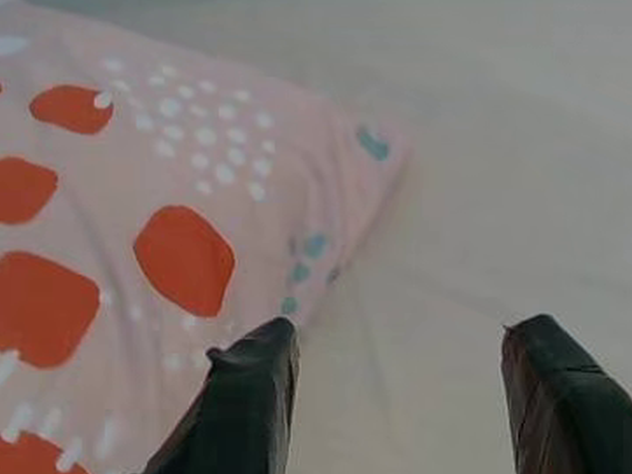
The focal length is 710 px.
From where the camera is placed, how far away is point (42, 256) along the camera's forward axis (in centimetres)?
33.6

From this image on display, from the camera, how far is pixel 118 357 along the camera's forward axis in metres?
0.32

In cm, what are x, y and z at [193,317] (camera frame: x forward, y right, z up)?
(35.9, -6.1, -4.1)

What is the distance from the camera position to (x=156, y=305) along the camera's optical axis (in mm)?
348

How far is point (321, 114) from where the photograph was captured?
0.52 metres

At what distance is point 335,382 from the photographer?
0.44 metres

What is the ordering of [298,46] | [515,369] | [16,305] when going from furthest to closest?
[298,46]
[16,305]
[515,369]

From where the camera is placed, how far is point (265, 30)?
2.734 feet

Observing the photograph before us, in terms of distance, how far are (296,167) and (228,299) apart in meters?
0.12

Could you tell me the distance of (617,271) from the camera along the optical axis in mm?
499

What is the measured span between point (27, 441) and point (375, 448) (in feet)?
0.65

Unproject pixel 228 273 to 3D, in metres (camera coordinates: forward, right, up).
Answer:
(0.390, -0.047, -0.020)

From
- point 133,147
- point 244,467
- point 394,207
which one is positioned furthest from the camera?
point 394,207

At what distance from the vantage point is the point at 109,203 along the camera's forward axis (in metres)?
0.38

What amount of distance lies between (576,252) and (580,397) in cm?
46.5

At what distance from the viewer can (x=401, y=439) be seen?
40.9 cm

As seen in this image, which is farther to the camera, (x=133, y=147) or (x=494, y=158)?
(x=494, y=158)

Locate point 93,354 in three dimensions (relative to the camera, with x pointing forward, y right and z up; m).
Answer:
(0.315, -0.098, -0.052)

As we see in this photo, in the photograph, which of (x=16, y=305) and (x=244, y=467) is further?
(x=16, y=305)

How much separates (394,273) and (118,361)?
0.806 ft

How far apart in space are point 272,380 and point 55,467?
23.7cm

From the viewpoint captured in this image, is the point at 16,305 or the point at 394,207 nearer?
the point at 16,305

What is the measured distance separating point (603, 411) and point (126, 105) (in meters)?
0.40
